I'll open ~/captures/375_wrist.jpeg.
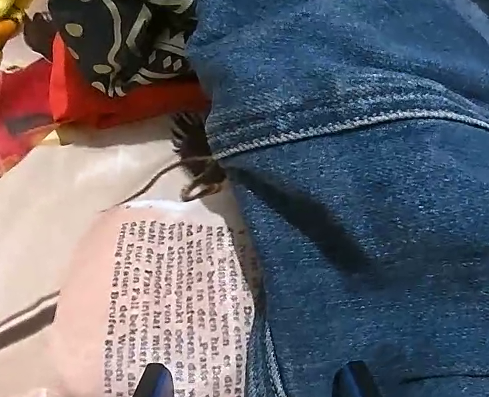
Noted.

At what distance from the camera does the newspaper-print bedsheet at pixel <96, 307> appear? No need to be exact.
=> approximately 13cm
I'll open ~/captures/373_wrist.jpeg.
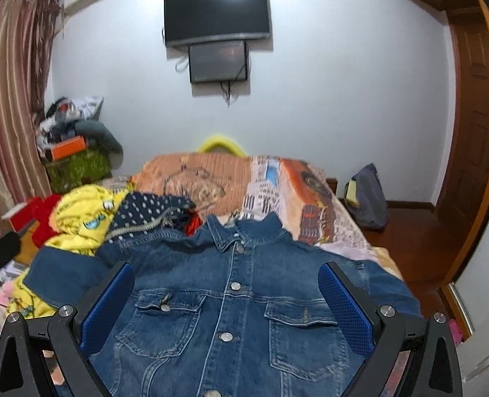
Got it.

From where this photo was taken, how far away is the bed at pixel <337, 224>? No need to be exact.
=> approximately 62cm
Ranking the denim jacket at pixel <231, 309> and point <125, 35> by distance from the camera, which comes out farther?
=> point <125, 35>
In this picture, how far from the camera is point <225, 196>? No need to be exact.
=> approximately 73cm
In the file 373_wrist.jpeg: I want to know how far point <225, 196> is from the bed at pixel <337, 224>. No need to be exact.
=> approximately 37cm
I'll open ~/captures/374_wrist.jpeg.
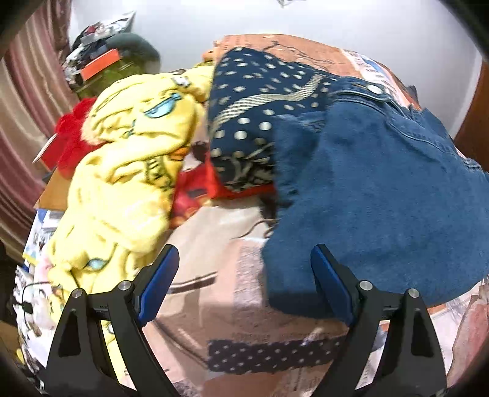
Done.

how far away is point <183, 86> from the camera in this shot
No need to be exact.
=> approximately 29cm
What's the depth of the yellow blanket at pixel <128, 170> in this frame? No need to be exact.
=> approximately 21cm
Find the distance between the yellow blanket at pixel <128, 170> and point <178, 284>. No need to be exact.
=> approximately 15cm
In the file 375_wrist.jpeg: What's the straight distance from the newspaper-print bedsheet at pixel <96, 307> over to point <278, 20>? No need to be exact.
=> approximately 11cm
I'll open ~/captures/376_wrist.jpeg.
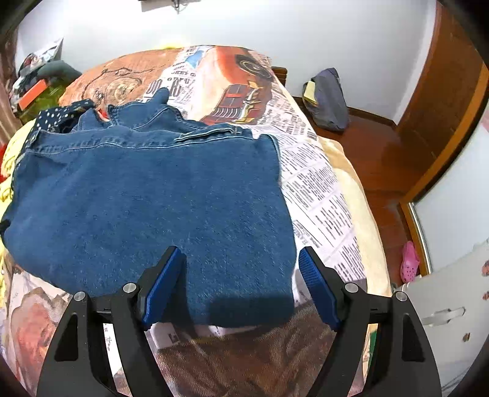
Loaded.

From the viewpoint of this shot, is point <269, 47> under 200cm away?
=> yes
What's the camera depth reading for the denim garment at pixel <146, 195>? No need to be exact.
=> approximately 16cm
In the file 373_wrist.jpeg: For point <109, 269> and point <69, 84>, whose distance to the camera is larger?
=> point <69, 84>
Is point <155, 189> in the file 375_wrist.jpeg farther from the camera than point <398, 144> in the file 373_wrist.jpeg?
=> no
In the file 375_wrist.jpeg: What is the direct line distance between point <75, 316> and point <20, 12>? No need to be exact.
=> approximately 21cm
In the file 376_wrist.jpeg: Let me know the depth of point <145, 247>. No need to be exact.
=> approximately 13cm
